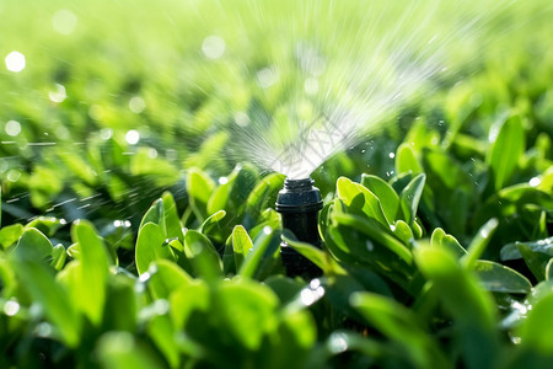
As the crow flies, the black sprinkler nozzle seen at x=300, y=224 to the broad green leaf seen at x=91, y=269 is one hundred eighty-eight millimetres.
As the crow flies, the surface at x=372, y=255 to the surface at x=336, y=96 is two hundred five millimetres.
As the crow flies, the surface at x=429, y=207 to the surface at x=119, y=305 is three hundred seventy-two millimetres.
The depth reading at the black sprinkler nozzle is seven hundred fifty-one millimetres.
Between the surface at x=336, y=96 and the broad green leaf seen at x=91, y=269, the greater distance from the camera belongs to the surface at x=336, y=96.
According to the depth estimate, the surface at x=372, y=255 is seven hundred one millimetres from the camera.
